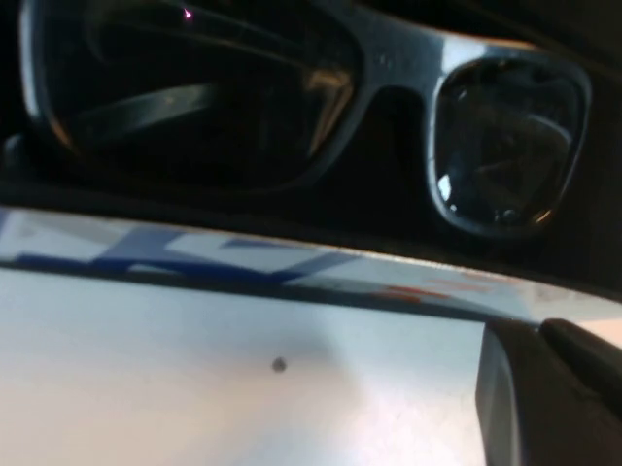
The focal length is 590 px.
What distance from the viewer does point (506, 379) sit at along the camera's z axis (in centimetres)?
8.7

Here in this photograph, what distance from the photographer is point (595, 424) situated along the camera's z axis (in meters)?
0.073

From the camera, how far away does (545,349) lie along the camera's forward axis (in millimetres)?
96

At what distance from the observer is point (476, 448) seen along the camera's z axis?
15.8 centimetres

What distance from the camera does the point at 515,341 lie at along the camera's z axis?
0.099 m
